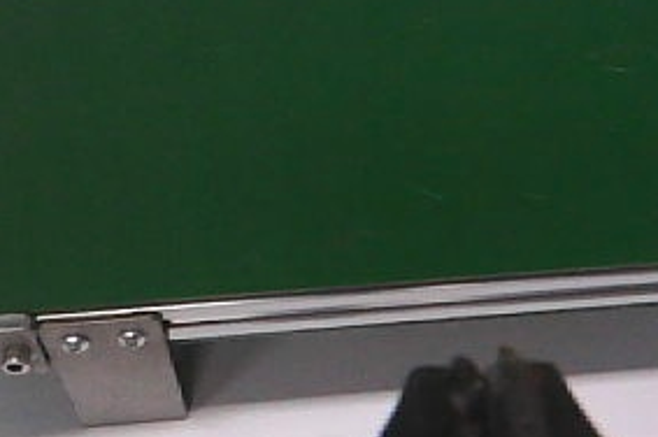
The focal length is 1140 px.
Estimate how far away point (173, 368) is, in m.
0.347
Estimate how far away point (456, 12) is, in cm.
39.8
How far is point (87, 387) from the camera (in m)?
0.348
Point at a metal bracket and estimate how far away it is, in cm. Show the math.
Position in the image: (115, 363)
Opposite edges: (60, 372), (171, 363)
Size in the image = sqrt((171 - 60)^2 + (372 - 363)^2) = 111 px
True size ≈ 3.2 cm
Distance from the camera = focal length * true size / size in the image = 1140 * 3.2 / 111 = 32.9 cm
